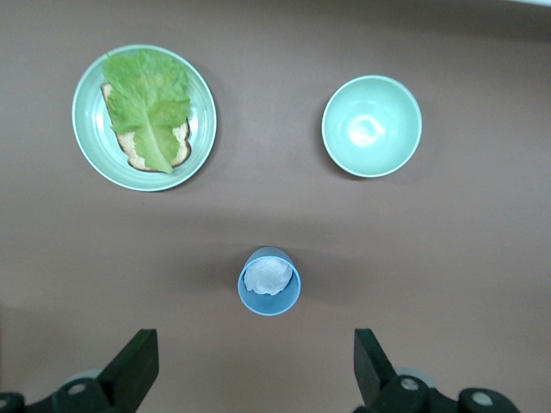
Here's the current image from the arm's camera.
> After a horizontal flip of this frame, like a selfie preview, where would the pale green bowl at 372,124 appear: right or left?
left
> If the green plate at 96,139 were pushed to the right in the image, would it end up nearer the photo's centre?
yes
